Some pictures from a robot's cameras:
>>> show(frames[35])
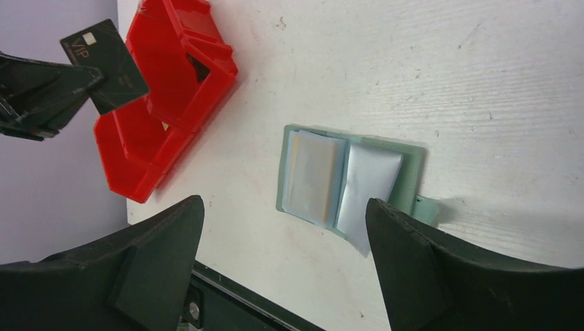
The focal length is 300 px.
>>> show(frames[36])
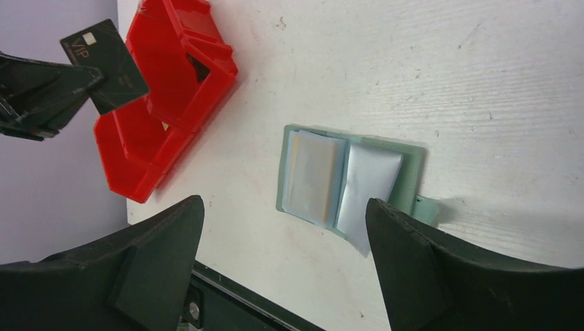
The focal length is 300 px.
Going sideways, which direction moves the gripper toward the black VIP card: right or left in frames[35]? left
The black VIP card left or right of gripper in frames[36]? left
